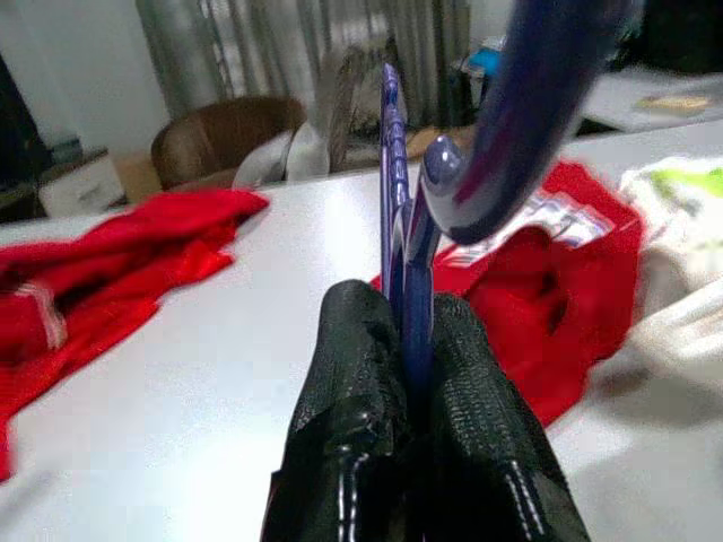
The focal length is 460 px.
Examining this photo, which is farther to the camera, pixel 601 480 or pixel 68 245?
pixel 68 245

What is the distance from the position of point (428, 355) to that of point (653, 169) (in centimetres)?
56.5

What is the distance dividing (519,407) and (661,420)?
26.2cm

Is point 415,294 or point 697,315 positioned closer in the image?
point 415,294

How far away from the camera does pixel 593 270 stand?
12.55 inches

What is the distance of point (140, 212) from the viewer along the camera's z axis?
56.1 cm

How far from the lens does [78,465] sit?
30.8 centimetres

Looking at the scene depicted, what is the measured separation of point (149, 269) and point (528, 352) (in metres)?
0.399

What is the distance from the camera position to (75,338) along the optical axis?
1.358 ft

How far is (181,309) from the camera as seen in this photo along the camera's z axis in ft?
1.562

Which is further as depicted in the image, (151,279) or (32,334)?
(151,279)

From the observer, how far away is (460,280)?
1.159ft

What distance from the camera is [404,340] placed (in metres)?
0.072

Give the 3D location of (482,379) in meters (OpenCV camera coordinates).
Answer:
(0.017, 0.016, 0.064)

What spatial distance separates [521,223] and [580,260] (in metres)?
0.118

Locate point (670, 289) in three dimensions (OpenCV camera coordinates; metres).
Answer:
(0.199, 0.013, 0.293)

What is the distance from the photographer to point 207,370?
377mm

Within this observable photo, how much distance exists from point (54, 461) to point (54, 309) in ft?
0.516

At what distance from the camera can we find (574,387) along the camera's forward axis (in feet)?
0.898

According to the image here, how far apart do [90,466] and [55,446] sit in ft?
0.141

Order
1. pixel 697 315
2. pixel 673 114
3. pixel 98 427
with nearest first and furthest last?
pixel 697 315 < pixel 98 427 < pixel 673 114

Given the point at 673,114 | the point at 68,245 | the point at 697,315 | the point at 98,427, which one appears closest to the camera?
the point at 697,315

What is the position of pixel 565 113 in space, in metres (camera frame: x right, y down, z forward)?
(0.020, -0.015, 0.045)
